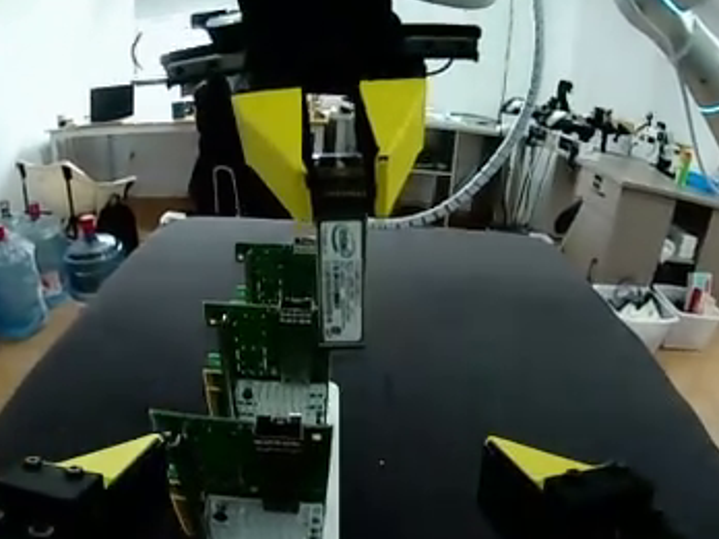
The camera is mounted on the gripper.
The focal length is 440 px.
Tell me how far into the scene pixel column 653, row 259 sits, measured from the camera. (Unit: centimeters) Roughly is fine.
182

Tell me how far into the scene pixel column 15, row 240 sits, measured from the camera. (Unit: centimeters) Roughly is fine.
137

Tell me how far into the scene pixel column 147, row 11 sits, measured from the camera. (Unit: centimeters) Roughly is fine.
243

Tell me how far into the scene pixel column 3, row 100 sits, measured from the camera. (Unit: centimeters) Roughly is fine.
165

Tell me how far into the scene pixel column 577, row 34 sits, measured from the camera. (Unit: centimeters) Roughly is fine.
249

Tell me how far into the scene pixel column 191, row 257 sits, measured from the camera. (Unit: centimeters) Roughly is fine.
58

